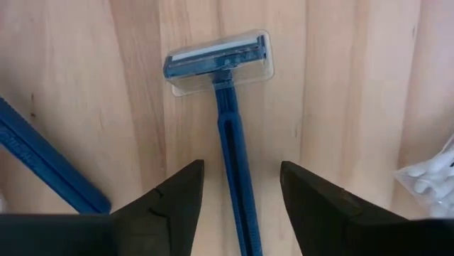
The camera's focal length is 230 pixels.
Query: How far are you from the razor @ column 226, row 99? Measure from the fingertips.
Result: about 0.034 m
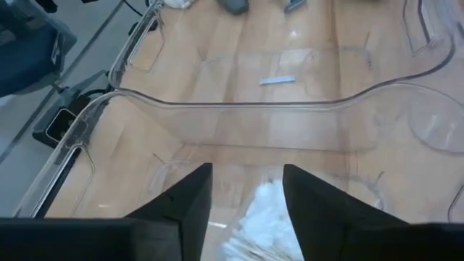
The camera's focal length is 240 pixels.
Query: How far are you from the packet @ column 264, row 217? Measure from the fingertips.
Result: about 0.093 m
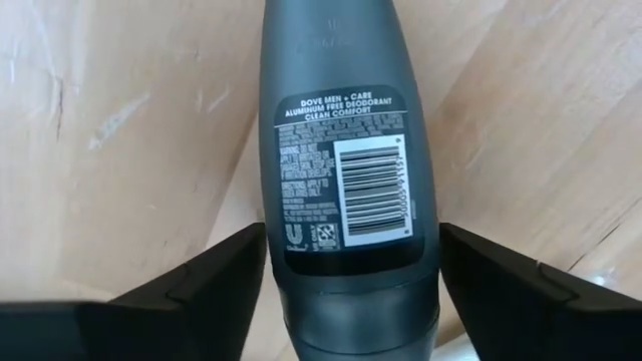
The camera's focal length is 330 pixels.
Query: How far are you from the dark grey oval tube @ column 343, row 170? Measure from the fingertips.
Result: about 0.049 m
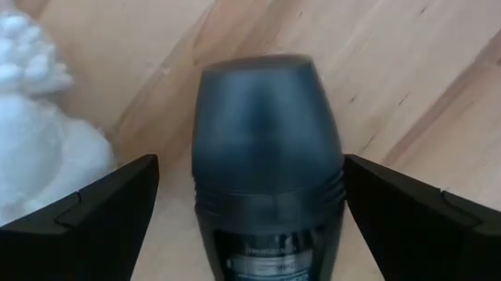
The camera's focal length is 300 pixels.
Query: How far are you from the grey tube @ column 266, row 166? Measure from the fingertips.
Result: about 0.032 m
